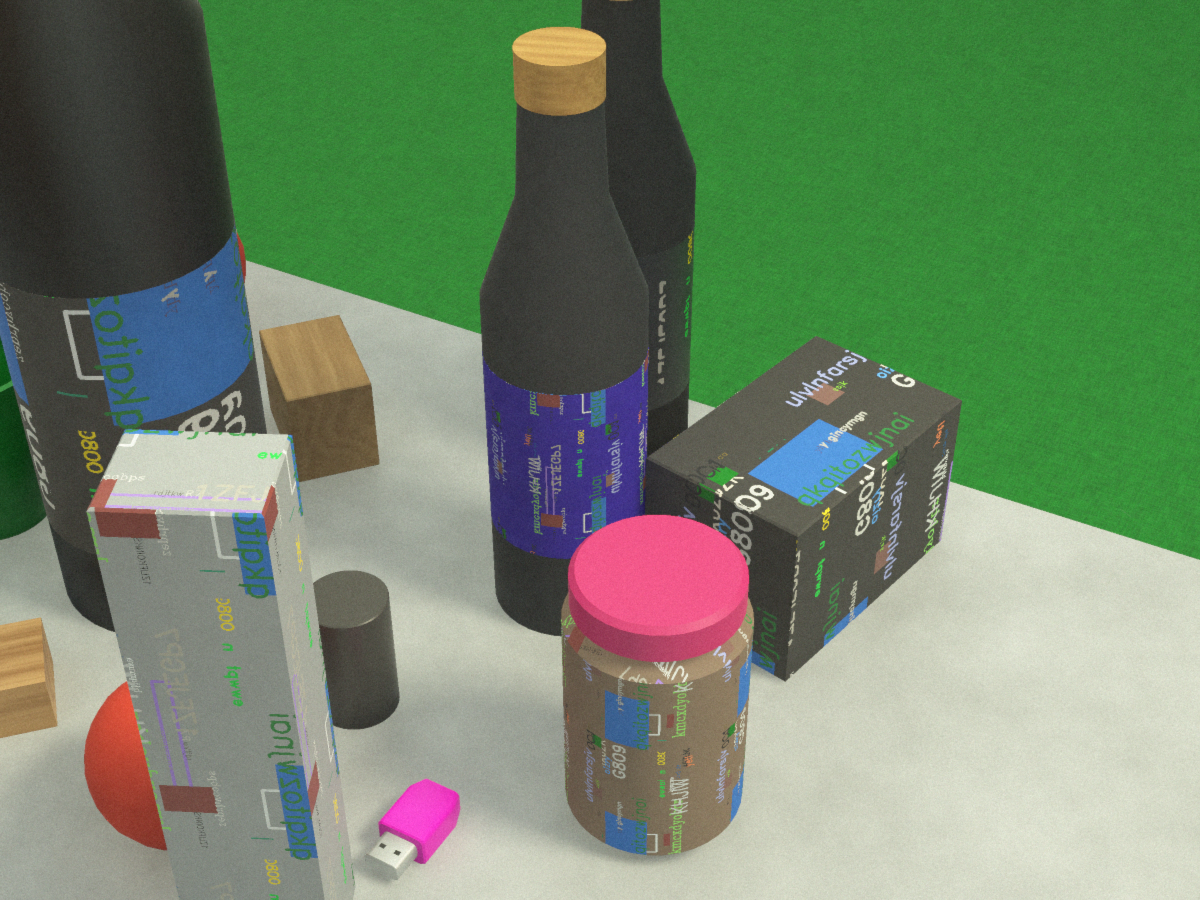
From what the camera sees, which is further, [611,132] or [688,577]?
[611,132]

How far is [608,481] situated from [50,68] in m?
0.24

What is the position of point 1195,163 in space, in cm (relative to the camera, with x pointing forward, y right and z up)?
(244.0, 84.3, 40.6)

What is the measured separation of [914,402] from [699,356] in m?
1.40

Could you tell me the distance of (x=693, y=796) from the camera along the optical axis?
56.1 centimetres

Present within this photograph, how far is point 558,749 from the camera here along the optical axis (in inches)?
24.48

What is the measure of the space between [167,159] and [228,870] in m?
0.23

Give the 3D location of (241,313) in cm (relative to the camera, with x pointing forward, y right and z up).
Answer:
(62.5, -13.0, 5.0)

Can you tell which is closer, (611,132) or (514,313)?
(514,313)

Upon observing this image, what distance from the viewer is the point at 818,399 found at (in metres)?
0.67

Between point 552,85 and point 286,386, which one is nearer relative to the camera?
point 552,85

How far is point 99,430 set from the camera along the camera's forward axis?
1.995ft

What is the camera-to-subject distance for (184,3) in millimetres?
558

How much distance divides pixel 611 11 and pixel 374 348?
0.839 ft

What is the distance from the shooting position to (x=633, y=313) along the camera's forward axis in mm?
594

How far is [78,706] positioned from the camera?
0.64 meters

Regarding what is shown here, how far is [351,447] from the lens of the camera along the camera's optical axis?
74.4 cm

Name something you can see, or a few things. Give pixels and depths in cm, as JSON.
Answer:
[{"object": "cylinder", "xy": [357, 648], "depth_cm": 60.6}, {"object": "block", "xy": [320, 396], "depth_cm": 72.3}]
